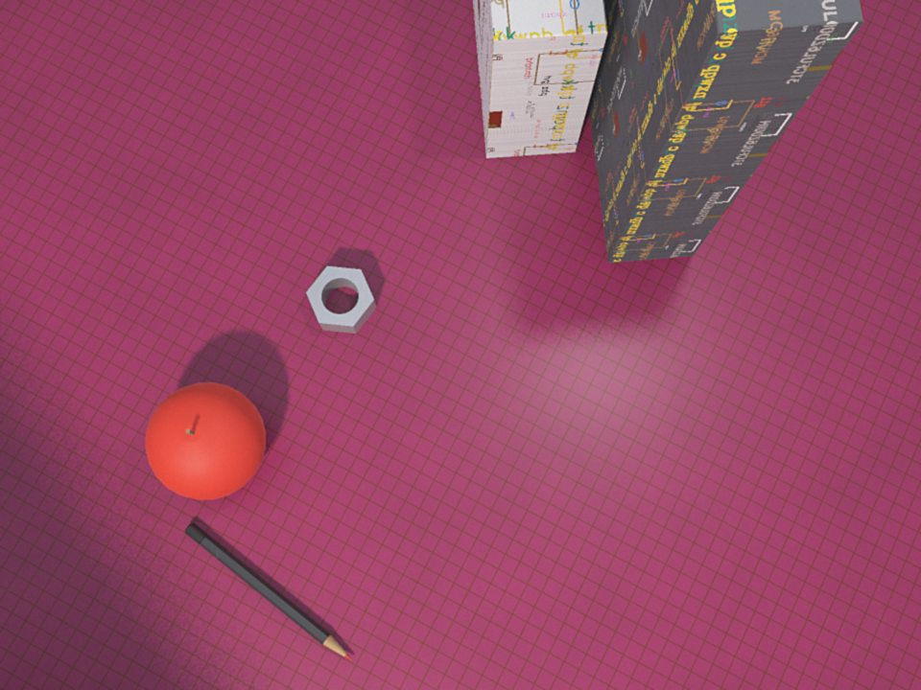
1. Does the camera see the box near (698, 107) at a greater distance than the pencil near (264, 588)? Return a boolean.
false
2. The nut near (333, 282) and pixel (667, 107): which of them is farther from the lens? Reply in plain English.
Seen from the camera, of the nut near (333, 282) and pixel (667, 107) the further one is the nut near (333, 282).
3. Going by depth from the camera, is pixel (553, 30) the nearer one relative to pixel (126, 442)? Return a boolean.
true
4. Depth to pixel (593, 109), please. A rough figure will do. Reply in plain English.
The estimated depth of pixel (593, 109) from the camera is 69 cm.
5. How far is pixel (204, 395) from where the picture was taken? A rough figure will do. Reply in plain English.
The distance from the camera to pixel (204, 395) is 61 cm.
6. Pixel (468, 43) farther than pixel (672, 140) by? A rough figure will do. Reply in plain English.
The range offset of pixel (468, 43) beyond pixel (672, 140) is 23 cm.
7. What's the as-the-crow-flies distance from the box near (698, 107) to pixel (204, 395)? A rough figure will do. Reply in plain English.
Taking depth into account, the box near (698, 107) and pixel (204, 395) are 33 cm apart.
